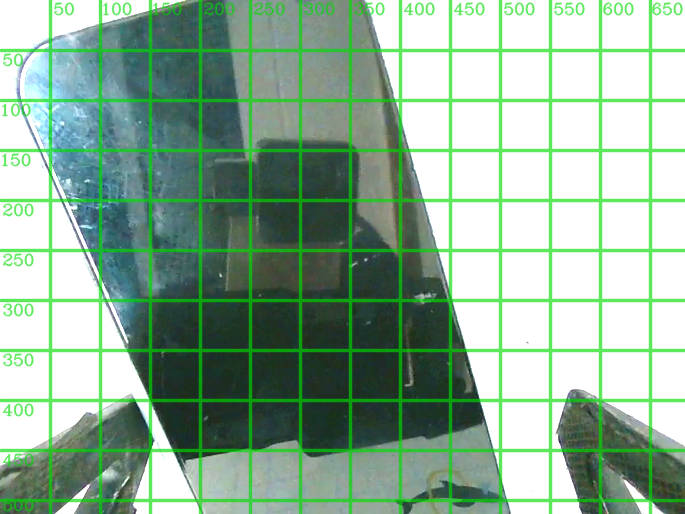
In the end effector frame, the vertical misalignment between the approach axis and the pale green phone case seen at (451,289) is 2.1 centimeters up.
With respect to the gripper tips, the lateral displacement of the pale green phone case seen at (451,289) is 2.3 centimeters right.
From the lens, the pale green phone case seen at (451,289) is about 10.3 centimeters away.
